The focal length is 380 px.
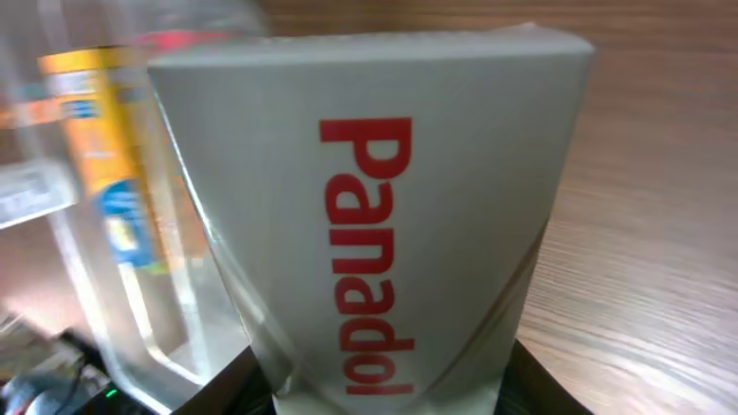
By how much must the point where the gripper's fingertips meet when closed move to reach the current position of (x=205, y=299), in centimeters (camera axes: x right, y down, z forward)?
(-9.8, 2.2, 13.5)

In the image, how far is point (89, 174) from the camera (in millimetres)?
250

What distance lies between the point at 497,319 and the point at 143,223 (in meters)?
0.243

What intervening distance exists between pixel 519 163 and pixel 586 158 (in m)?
0.158

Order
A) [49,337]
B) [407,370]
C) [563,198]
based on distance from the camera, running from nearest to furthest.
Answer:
[407,370] < [563,198] < [49,337]

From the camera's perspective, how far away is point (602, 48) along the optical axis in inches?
6.43

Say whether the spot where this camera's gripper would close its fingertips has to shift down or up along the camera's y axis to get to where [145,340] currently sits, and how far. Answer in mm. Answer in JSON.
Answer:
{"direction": "down", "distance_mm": 89}

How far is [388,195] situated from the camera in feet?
0.170

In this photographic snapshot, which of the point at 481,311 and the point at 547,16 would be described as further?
the point at 547,16

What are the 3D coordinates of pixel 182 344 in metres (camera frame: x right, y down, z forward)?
(-0.179, 0.135, 0.364)

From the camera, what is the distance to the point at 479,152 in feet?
0.161

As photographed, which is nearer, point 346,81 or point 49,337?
point 346,81

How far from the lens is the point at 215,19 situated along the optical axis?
25.5 cm

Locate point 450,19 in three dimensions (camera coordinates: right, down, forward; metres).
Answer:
(0.043, -0.095, 0.188)

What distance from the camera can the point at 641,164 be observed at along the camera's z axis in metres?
0.171

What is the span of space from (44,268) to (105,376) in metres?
0.207

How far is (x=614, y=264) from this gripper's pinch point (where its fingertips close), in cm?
16.2

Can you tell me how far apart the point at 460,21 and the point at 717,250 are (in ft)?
0.527

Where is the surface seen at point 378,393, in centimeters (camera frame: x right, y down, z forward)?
(0.3, 3.6, 7.2)

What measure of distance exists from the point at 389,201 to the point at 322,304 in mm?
22

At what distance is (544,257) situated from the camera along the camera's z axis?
20.9 centimetres

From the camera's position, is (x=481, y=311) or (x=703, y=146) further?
(x=703, y=146)

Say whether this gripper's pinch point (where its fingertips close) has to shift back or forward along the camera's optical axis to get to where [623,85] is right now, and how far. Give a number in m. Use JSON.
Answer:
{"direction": "forward", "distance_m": 0.070}

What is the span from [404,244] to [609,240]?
7.06 inches

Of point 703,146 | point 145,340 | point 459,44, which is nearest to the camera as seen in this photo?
point 459,44

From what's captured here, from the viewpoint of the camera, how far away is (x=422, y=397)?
0.239ft

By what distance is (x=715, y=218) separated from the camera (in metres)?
0.166
